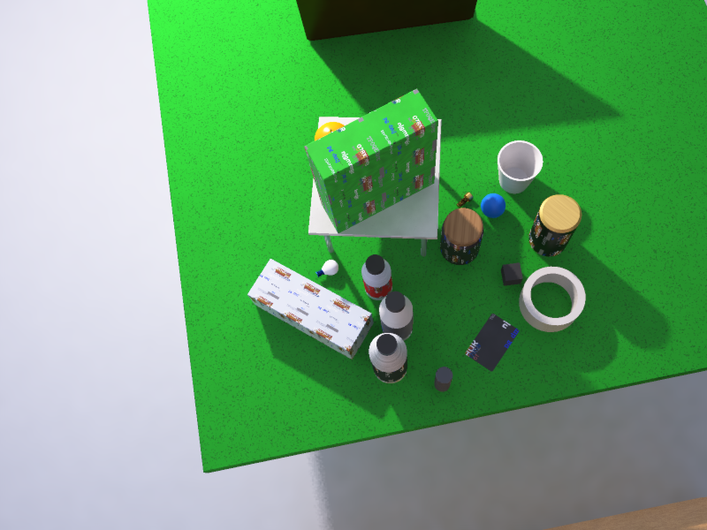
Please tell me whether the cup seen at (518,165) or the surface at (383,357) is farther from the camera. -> The cup seen at (518,165) is further.
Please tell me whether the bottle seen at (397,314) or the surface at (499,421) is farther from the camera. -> The surface at (499,421) is further.
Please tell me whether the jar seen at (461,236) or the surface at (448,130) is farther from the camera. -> The surface at (448,130) is further.
